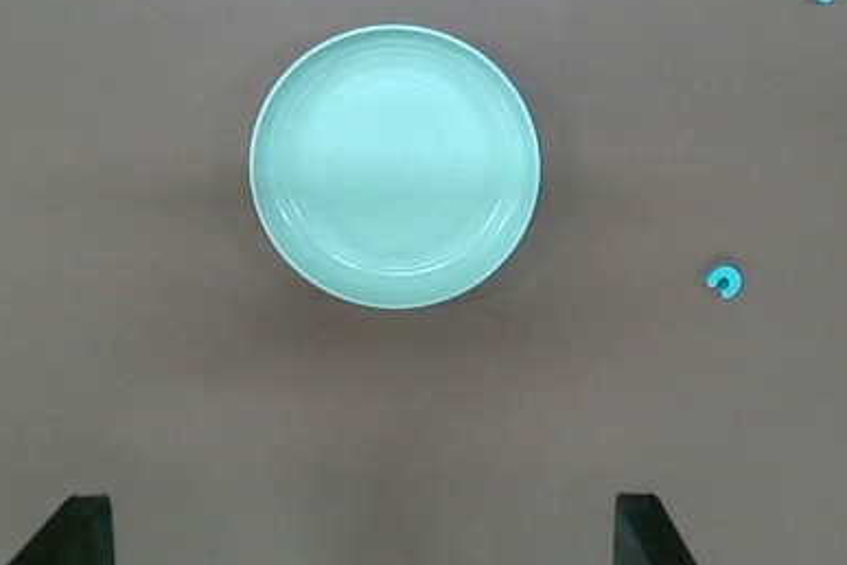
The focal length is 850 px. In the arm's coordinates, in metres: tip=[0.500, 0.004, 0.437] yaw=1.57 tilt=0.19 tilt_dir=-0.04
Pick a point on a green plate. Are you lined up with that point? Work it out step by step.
Green plate: at (397, 150)
Going straight down, the gripper lands at: (408, 109)
Gap right in the picture ~ -0.009 m
Gap up in the picture ~ -0.029 m
Picture right, in the arm's axes = (cos(yaw), sin(yaw)) = (cos(1.57), sin(1.57)) = (0.001, 1.000)
Picture up, in the arm's axes = (-sin(yaw), cos(yaw)) = (-1.000, 0.001)
Move = gap right * picture right + gap up * picture up = -0.009 * (0.001, 1.000) + (-0.029) * (-1.000, 0.001) = (0.029, -0.009) m
Goal = tip + move = (0.500, 0.004) + (0.029, -0.009) = (0.529, -0.005) m
Distance to move = sqrt(0.029**2 + (-0.009)**2) = 0.030 m
Lined up (within 0.02 m)? 0.030 >= 0.02, so no
